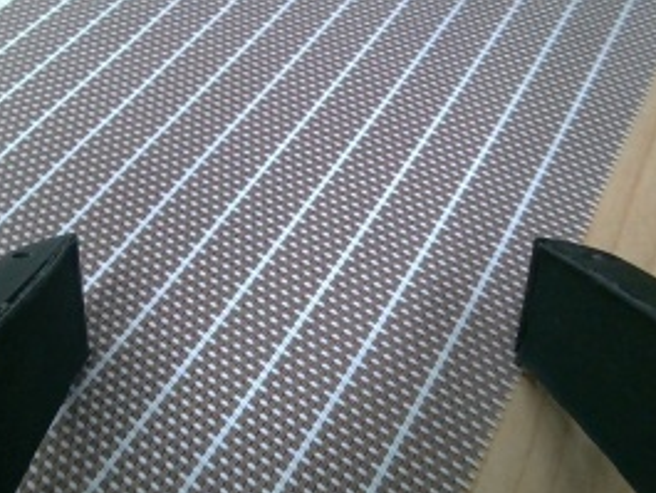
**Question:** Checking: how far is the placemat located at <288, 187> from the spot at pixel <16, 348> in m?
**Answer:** 0.067 m

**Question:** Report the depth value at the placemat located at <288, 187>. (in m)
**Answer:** 0.117 m

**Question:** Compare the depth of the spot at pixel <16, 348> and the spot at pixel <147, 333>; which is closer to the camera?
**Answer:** The spot at pixel <16, 348>

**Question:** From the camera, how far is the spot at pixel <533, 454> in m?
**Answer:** 0.098 m

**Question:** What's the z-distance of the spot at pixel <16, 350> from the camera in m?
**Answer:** 0.063 m

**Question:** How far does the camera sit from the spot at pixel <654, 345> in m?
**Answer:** 0.070 m

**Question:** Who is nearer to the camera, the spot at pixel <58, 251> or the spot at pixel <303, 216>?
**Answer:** The spot at pixel <58, 251>

